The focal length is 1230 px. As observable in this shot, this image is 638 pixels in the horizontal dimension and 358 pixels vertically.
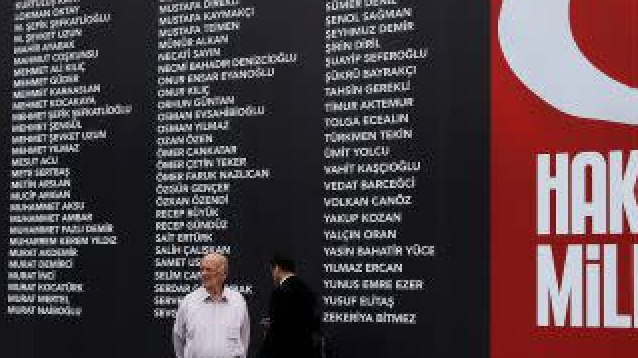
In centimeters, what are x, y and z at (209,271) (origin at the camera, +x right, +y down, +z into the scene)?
(-69, 58, 777)

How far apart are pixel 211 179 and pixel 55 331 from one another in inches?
80.8

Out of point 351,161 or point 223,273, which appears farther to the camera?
point 351,161

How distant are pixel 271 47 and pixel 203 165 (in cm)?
114

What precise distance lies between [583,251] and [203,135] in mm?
3329

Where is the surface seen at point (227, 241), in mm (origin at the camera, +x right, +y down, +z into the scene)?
(-756, 509, 10115)

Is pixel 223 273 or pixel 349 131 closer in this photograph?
pixel 223 273

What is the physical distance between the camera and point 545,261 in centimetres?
889

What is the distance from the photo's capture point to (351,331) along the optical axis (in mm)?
9546

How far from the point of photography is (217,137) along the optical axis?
1023cm

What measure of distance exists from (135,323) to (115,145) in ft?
5.10

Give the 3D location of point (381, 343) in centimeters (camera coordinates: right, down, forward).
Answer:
(47, 125, 943)

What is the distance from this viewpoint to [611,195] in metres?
8.75

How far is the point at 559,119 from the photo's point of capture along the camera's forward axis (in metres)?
8.97

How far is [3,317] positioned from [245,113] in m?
3.02

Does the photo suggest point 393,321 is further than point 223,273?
Yes

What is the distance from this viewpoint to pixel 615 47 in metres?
8.84

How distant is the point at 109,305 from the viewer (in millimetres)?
10596

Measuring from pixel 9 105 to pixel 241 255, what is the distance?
2.83 m

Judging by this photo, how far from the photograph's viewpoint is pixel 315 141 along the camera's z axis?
9.82m

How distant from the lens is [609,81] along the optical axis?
8827 mm
